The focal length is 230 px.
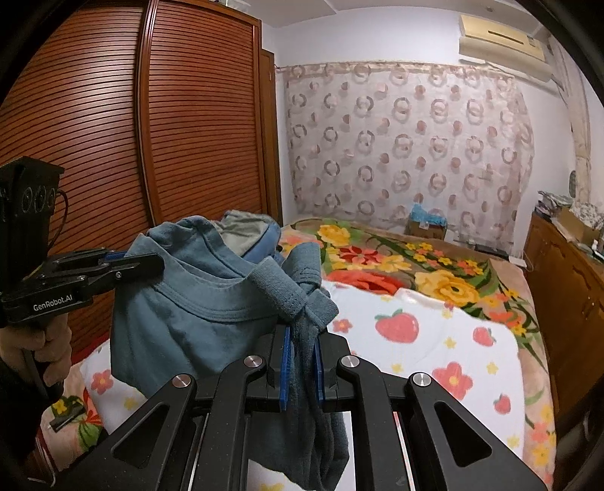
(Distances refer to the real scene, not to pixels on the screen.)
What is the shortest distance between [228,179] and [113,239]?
659mm

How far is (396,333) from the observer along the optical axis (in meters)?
0.352

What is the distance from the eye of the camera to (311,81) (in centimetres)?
185.8

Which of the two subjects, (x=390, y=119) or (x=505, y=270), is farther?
(x=390, y=119)

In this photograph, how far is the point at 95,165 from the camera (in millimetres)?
562

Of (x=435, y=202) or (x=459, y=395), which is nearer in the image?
(x=459, y=395)

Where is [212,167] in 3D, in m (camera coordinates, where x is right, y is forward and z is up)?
(-0.386, 1.056, 0.456)

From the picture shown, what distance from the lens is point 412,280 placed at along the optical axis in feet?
3.464

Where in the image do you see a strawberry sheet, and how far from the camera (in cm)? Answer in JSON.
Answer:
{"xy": [434, 340], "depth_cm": 32.7}

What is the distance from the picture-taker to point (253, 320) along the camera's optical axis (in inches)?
5.56

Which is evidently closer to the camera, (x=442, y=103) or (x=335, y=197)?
(x=442, y=103)

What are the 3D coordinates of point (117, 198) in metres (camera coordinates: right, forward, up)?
(-0.617, 0.678, 0.232)

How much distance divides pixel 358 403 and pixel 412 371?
27.6cm

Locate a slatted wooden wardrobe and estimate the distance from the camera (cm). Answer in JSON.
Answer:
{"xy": [132, 132], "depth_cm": 65.1}

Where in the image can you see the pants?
(196, 302)

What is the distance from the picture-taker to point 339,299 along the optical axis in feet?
1.434

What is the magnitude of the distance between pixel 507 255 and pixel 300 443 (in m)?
2.375

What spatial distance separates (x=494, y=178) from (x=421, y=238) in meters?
1.007

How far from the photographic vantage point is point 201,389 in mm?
73

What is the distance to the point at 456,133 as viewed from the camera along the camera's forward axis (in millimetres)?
1498
